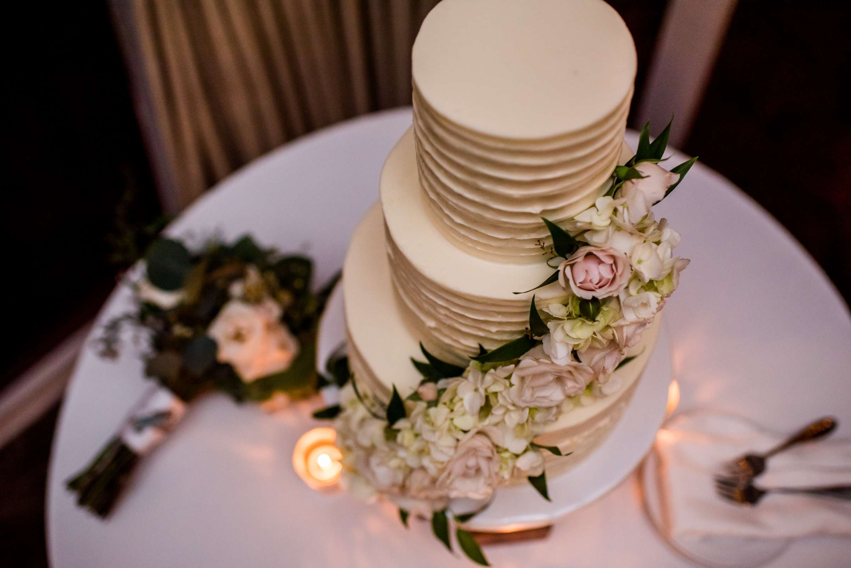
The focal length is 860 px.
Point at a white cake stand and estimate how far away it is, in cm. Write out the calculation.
Pixel: (582, 474)
Opposite edges: (319, 367), (638, 462)
Size in pixels = sqrt((638 - 319)^2 + (462 - 367)^2) = 333 px
Real size: about 32.7 cm
Depth = focal length * real size / size in pixels = 860 * 32.7 / 333 = 84.5 cm
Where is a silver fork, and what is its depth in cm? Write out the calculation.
Pixel: (759, 460)
Opposite edges: (724, 475), (836, 419)
Size in pixels = sqrt((836 - 724)^2 + (475 - 419)^2) = 125 px
Real size: about 13.3 cm
Depth = focal length * real size / size in pixels = 860 * 13.3 / 125 = 91.5 cm
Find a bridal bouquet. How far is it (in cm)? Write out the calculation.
Pixel: (207, 344)
Opposite edges: (70, 489), (289, 257)
Size in pixels = sqrt((289 - 70)^2 + (489 - 257)^2) = 319 px
Real size: about 37.0 cm
Depth = focal length * real size / size in pixels = 860 * 37.0 / 319 = 99.7 cm
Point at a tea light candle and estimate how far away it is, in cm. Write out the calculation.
Pixel: (317, 458)
Opposite edges: (316, 428), (319, 488)
Size in pixels = sqrt((319 - 316)^2 + (488 - 428)^2) = 60 px
Real size: about 6.6 cm
Depth = focal length * real size / size in pixels = 860 * 6.6 / 60 = 94.6 cm
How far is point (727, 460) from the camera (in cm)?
92.0
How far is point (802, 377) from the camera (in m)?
0.991
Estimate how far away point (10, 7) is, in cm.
125.0
